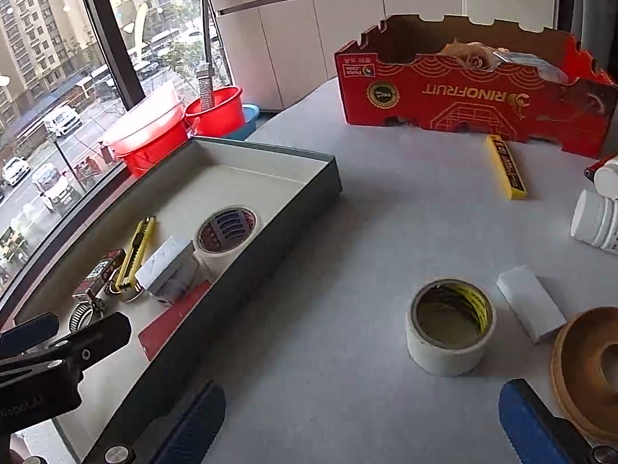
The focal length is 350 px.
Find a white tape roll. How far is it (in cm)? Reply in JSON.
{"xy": [450, 323], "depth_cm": 20.2}
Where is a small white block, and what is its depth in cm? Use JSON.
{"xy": [535, 307], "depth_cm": 18.9}
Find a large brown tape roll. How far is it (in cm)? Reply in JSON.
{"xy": [604, 413], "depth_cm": 14.8}
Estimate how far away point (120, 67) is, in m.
0.990
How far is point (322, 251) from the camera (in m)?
0.251
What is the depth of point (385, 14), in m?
0.913
